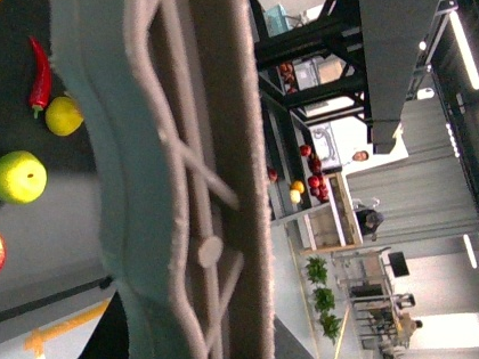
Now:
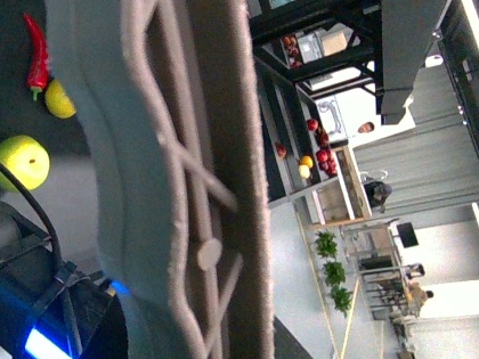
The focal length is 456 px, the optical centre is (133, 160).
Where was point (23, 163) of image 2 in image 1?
[22, 177]
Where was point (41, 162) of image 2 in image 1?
[39, 176]
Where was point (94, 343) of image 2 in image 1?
on the gripper
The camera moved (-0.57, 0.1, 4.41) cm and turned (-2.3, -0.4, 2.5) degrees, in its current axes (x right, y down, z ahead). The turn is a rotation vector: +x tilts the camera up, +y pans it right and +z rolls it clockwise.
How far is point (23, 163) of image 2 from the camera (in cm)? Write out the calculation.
In image 1: (22, 177)
Lens distortion: small
Without the rotation = (22, 177) rotated by (2.3, 0.4, -2.5) degrees = (26, 163)
Parallax in x = 26 - 23 = 3 px, too small to triangulate
Depth by eye ~ 60.5 cm
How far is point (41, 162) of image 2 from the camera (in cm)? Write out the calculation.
In image 1: (39, 176)
Lens distortion: small
Without the rotation = (39, 176) rotated by (2.3, 0.4, -2.5) degrees = (43, 162)
Parallax in x = 43 - 41 = 2 px, too small to triangulate
Depth by eye ~ 62.5 cm
